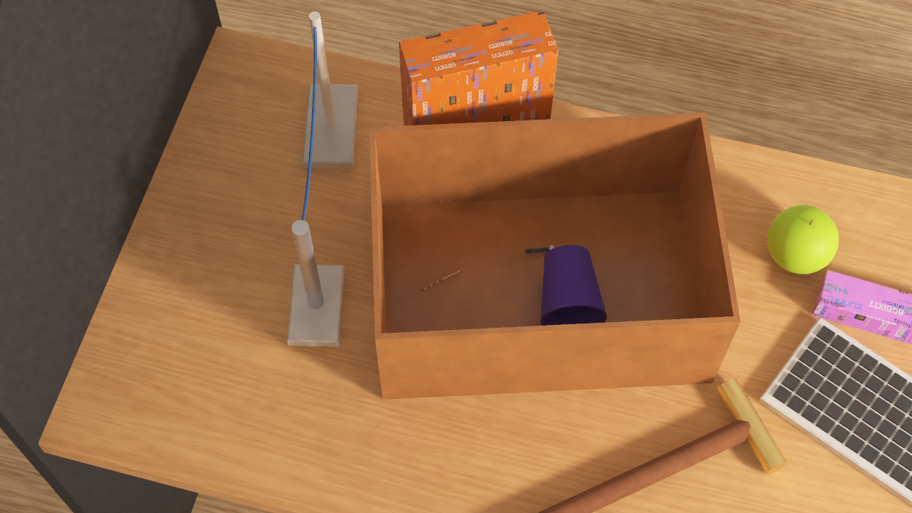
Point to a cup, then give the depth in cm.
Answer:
(571,288), 151.5 cm

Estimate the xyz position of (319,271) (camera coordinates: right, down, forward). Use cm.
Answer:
(-16.2, 1.7, 159.3)

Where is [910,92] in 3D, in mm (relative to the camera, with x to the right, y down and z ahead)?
(881, -317, 2594)

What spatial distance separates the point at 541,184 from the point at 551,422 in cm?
29.4

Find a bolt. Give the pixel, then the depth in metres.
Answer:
[539, 249], 1.613 metres

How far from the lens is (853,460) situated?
148.8cm

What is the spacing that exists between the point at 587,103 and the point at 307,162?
3.383 feet

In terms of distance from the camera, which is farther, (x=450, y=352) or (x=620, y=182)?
(x=620, y=182)

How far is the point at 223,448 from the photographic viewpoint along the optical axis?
150.7 cm

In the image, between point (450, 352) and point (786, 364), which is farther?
point (786, 364)

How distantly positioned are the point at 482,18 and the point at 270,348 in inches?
50.52

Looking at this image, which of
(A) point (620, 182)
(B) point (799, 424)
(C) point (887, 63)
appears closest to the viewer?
(B) point (799, 424)

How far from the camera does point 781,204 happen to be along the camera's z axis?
1653mm

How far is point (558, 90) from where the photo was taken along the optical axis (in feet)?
8.513

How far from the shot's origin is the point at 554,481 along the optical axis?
149.0cm

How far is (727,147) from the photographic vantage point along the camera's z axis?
66.58 inches

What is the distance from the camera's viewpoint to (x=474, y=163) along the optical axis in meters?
1.572

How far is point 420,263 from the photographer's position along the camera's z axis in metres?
1.612

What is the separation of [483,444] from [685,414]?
0.764 feet
